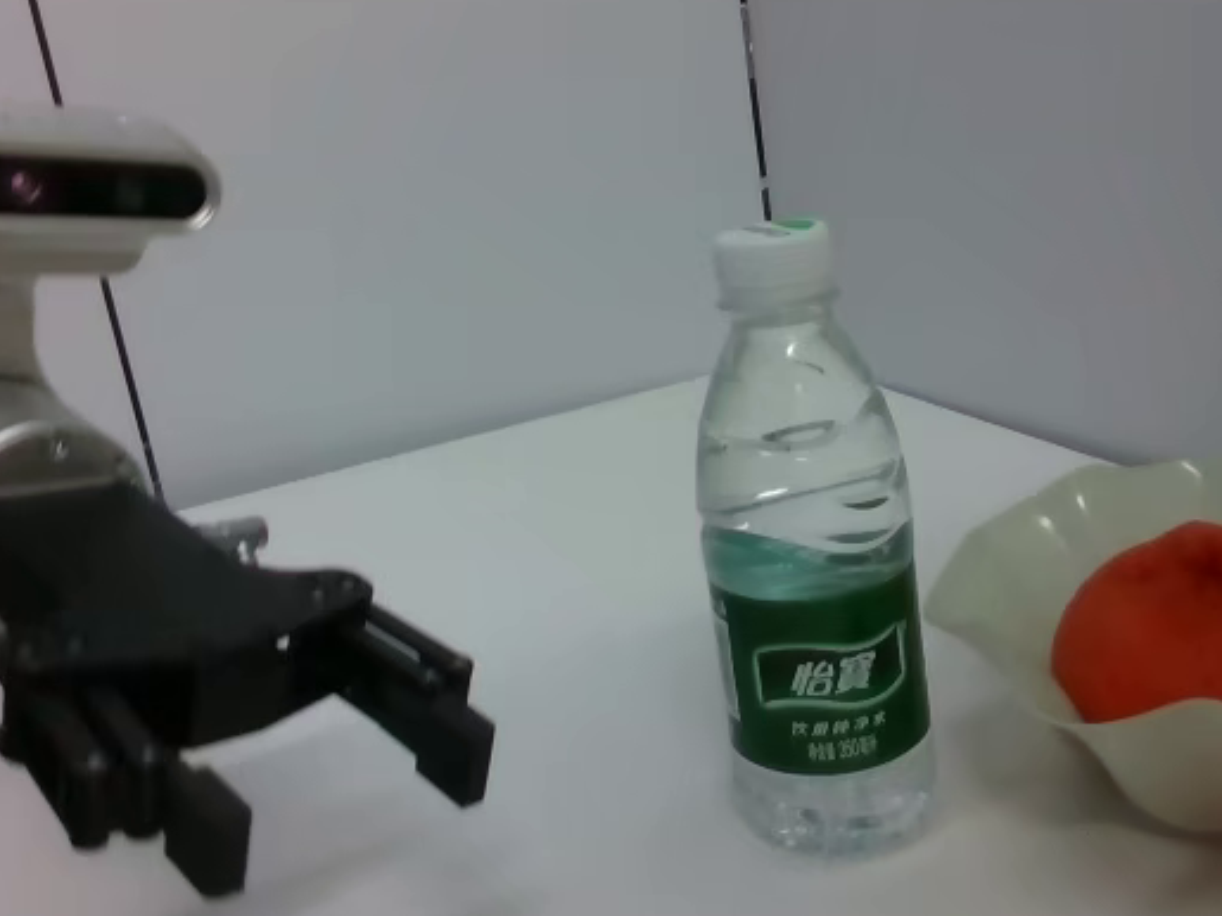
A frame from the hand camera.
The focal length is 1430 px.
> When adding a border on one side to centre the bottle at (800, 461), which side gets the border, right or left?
right
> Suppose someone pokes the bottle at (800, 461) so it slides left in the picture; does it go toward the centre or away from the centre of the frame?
toward the centre
